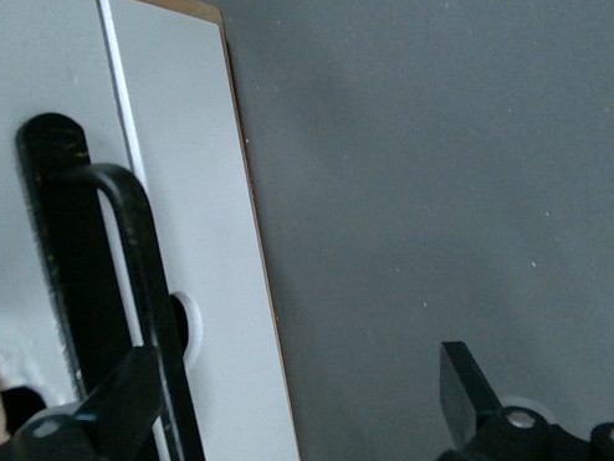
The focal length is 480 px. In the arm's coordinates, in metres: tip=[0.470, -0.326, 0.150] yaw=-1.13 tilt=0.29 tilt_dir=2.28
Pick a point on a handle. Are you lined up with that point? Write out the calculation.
Handle: pixel (118, 287)
Where the gripper would land: (384, 247)
Gap right in the image ~ -0.086 m
Gap up in the image ~ 0.017 m, after correcting for the viewing angle (in raw pixels, the point is below the landing spot)
Image right, in the arm's axes = (cos(yaw), sin(yaw)) = (cos(-1.13), sin(-1.13)) = (0.427, -0.904)
Image up, in the arm's axes = (-sin(yaw), cos(yaw)) = (0.904, 0.427)
Move = gap right * image right + gap up * image up = -0.086 * (0.427, -0.904) + 0.017 * (0.904, 0.427) = (-0.021, 0.085) m
Goal = tip + move = (0.470, -0.326) + (-0.021, 0.085) = (0.449, -0.241) m
Length of the move = sqrt((-0.021)**2 + 0.085**2) = 0.088 m
Lined up (within 0.02 m)? 0.088 >= 0.02, so no
